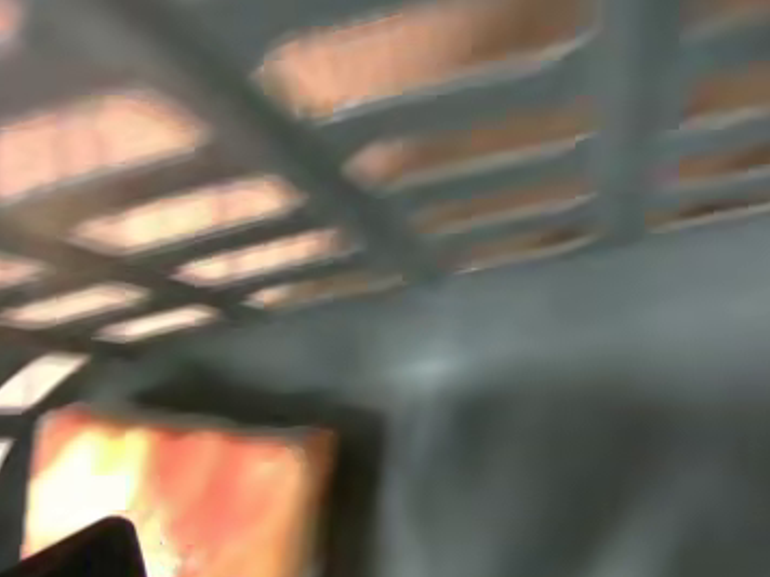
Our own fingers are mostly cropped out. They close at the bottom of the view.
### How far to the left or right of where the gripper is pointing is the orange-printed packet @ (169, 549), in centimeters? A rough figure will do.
Left: 5 cm.

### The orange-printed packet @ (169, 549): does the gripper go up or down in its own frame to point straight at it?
Down.

